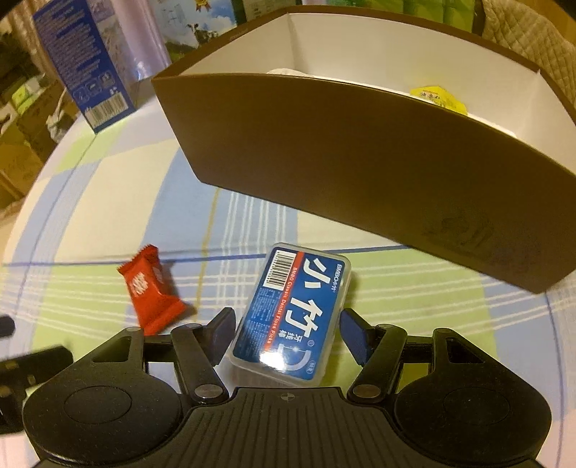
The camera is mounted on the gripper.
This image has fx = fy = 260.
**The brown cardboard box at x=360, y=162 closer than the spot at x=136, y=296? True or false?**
true

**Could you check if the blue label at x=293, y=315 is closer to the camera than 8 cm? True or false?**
false

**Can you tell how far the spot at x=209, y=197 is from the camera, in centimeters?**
24.0

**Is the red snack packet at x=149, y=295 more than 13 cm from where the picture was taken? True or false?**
true

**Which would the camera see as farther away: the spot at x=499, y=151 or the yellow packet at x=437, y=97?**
yellow packet at x=437, y=97

